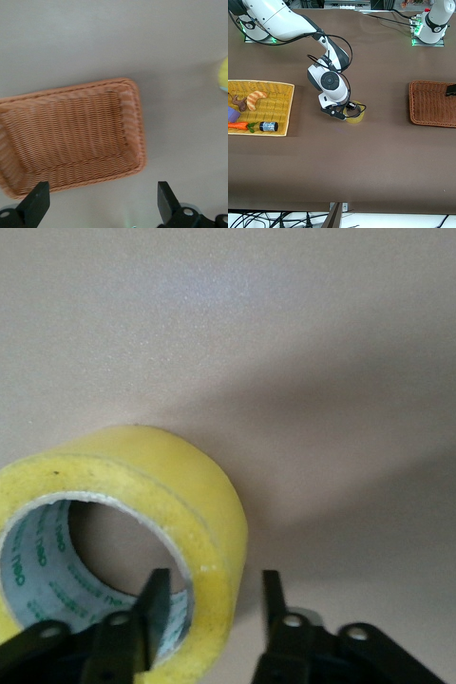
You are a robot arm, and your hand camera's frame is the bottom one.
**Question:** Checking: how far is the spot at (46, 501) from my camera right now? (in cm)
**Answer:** 13.4 cm.

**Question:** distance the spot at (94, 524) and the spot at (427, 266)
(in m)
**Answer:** 0.191 m.

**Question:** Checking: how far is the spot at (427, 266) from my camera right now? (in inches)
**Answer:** 5.6 in.

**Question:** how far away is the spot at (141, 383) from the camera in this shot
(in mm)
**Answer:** 173 mm.

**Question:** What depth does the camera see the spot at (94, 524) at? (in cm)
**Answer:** 19.2 cm.

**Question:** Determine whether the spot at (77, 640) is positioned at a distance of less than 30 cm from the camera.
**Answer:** Yes.

